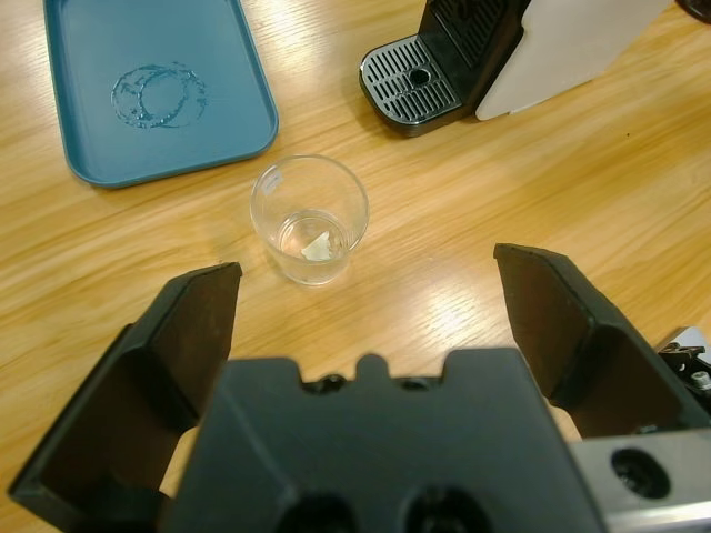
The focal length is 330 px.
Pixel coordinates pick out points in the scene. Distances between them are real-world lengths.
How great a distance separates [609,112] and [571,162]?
0.289ft

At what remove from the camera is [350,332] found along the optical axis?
271 millimetres

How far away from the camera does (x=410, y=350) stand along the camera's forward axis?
0.906 feet

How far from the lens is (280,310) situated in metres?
0.267

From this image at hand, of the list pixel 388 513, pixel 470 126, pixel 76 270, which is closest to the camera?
pixel 388 513

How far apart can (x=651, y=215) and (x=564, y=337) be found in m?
0.371

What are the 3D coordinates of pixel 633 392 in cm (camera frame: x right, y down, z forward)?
(5.5, 2.1, 6.7)

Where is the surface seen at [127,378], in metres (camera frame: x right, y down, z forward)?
(-0.050, 0.019, 0.070)

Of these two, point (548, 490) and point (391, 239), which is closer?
point (548, 490)

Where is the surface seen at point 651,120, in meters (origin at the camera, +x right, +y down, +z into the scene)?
(0.327, -0.190, 0.365)

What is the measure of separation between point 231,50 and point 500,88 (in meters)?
0.245

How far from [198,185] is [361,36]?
8.75 inches

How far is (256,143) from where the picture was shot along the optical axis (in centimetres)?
28.9

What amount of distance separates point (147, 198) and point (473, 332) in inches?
11.61

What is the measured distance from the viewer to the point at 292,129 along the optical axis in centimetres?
29.9

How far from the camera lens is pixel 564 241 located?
31.8 centimetres

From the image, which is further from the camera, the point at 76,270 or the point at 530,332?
the point at 76,270

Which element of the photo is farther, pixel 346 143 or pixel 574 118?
pixel 574 118

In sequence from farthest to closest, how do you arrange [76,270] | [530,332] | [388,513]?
[76,270] → [530,332] → [388,513]

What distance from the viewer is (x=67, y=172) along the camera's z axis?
262 mm

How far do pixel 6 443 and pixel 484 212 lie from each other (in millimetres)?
419

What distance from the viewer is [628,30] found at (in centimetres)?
28.4

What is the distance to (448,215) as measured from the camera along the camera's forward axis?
0.305 m
